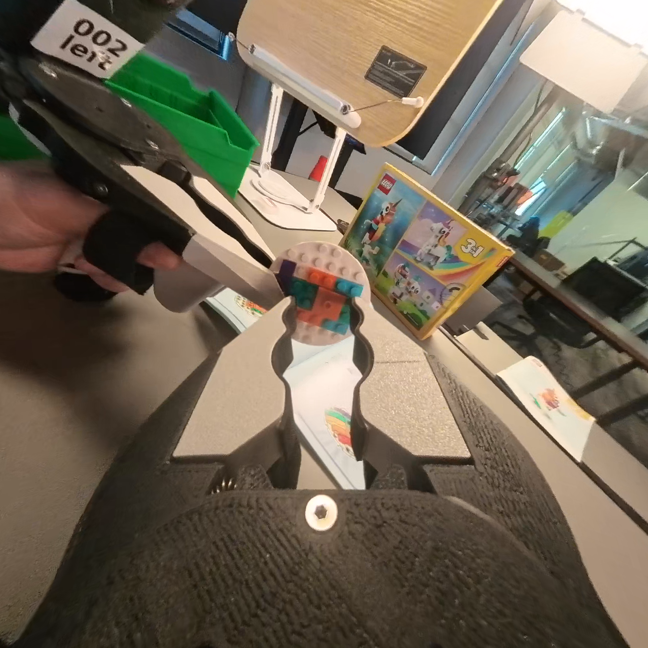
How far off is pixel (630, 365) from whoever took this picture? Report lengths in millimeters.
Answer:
Roughly 1778 mm
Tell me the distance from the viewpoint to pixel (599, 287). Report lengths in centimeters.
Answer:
Roughly 233.0 cm
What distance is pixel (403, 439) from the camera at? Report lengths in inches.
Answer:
Roughly 2.6 in
